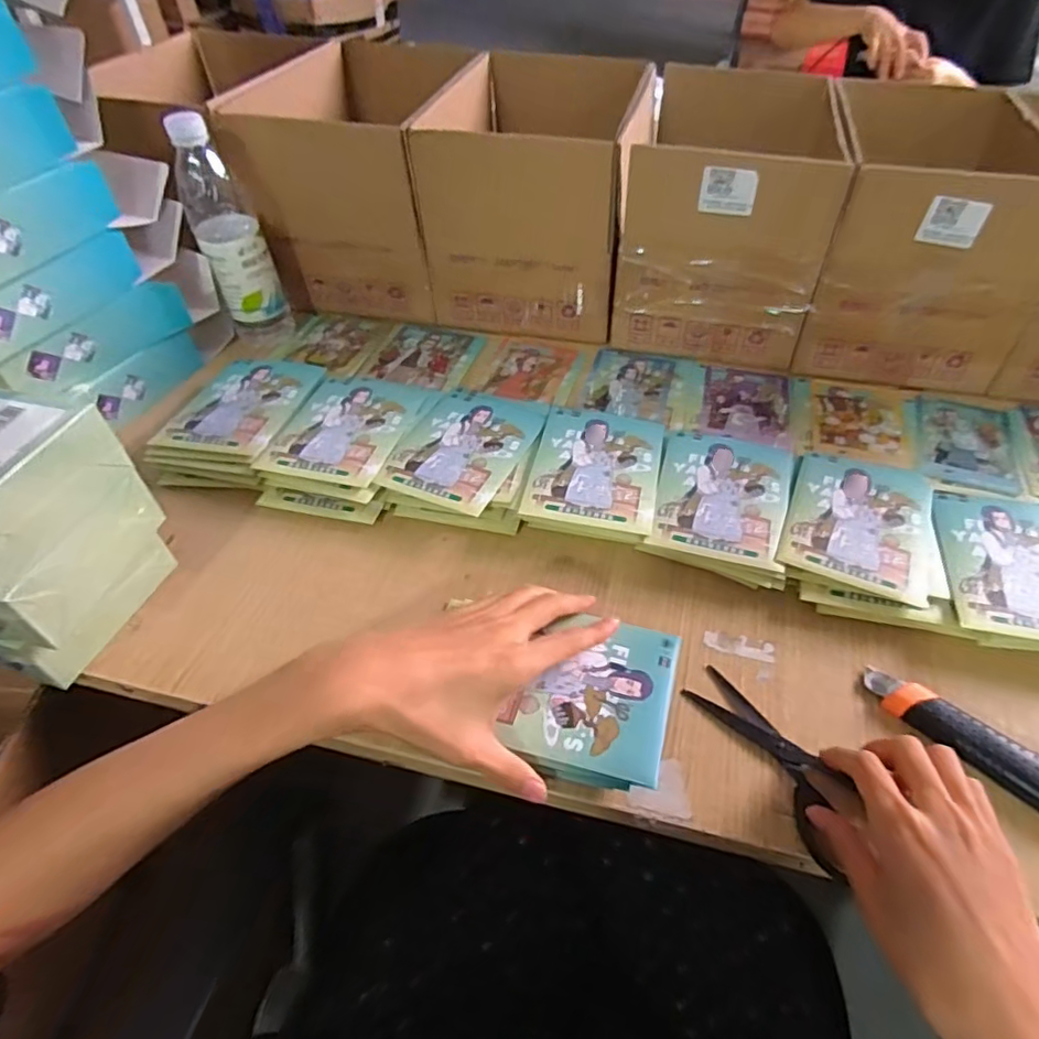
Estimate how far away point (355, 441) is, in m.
0.581
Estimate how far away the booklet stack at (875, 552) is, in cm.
52.4
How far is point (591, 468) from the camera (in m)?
0.553
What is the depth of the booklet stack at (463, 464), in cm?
59.3
